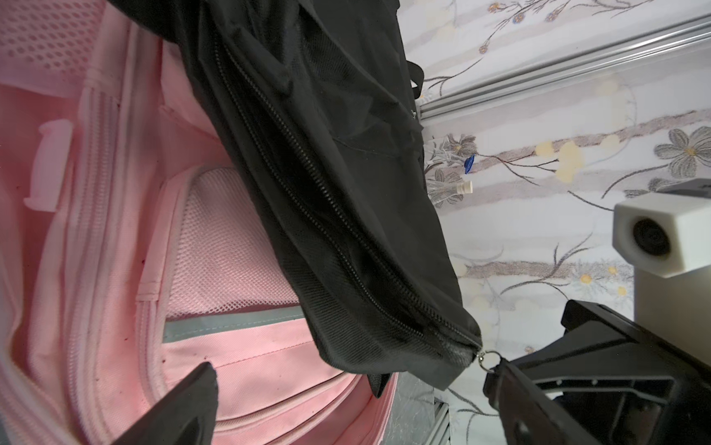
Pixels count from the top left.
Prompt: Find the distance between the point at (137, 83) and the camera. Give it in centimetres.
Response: 13.0 centimetres

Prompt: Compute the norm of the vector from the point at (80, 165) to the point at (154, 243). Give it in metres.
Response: 0.040 metres

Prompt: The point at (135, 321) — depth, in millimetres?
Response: 134 millimetres

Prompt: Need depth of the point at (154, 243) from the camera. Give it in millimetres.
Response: 137 millimetres

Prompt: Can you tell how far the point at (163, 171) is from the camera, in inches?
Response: 5.8 inches

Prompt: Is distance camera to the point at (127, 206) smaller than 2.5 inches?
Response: nope

